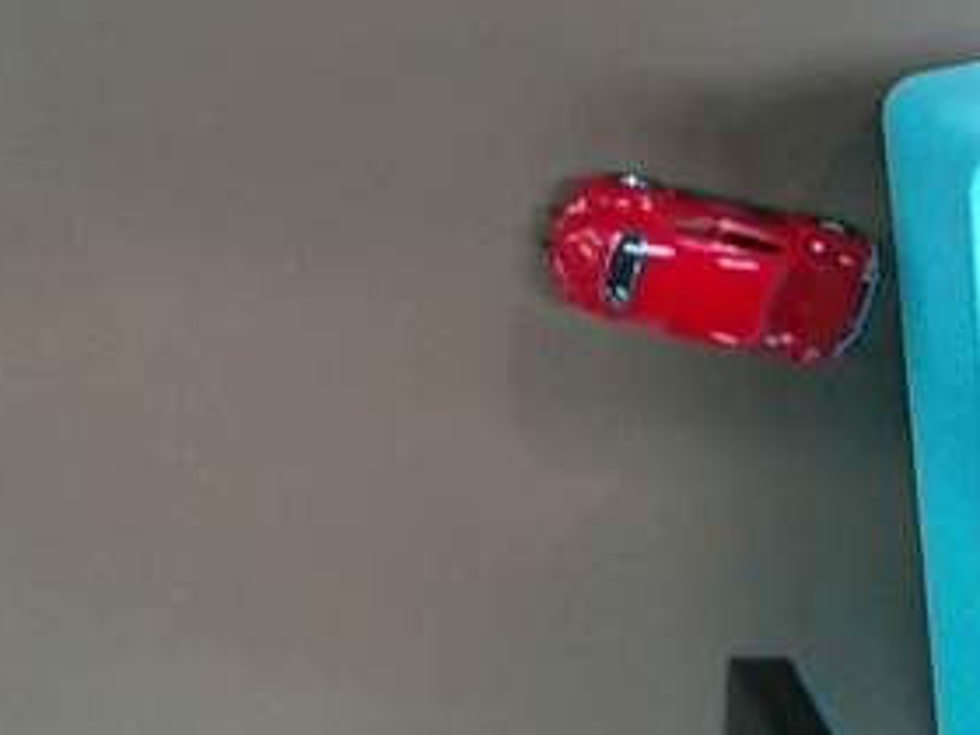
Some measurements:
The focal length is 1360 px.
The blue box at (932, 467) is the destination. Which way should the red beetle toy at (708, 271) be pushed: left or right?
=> right
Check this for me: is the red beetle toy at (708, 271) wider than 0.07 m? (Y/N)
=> N
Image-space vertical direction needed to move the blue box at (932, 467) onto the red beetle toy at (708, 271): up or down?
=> up
